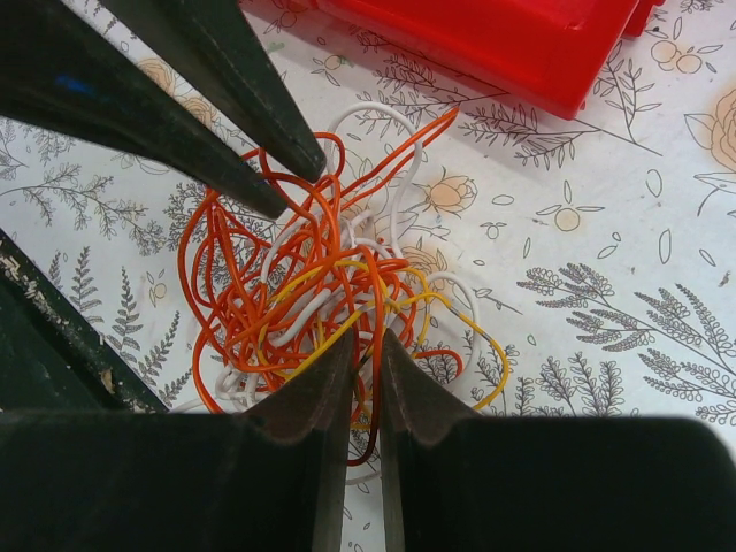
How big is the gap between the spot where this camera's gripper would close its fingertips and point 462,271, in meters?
0.06

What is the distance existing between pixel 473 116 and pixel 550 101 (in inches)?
1.70

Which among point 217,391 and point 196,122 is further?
point 217,391

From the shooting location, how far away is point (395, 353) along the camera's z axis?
4.68 inches

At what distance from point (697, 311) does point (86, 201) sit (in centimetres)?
28.9

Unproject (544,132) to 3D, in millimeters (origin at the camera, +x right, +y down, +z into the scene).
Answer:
(72, -60, 183)

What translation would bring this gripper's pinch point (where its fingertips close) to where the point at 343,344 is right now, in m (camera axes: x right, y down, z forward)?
(-0.006, -0.001, -0.022)

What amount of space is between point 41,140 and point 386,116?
0.21 metres

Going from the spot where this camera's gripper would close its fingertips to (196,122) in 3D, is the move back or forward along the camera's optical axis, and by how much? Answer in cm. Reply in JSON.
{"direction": "back", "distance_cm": 7.1}

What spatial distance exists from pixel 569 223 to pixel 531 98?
1.94 inches

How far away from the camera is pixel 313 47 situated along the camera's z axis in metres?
0.22

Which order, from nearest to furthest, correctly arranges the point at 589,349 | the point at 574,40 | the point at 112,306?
1. the point at 574,40
2. the point at 589,349
3. the point at 112,306

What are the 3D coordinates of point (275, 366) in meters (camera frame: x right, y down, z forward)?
(-0.030, 0.027, 0.144)

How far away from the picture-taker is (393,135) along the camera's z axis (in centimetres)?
20.1

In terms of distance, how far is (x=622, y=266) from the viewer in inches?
6.52

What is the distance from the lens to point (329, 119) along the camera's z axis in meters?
0.21

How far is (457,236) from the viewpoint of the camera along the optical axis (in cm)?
18.5

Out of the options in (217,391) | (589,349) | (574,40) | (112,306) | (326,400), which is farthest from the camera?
(112,306)

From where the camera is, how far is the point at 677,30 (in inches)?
6.91

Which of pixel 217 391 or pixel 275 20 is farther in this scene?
pixel 275 20

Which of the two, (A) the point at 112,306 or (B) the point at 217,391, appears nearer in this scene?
(B) the point at 217,391

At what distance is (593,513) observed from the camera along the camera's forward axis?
0.03m

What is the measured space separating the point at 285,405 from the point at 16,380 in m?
0.24

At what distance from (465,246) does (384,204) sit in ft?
0.13

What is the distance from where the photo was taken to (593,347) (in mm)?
163

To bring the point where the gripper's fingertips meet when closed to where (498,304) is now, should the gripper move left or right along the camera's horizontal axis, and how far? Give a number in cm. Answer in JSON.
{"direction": "right", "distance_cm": 5.2}

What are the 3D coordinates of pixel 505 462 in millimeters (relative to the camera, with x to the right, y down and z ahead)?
(11, 15, 36)
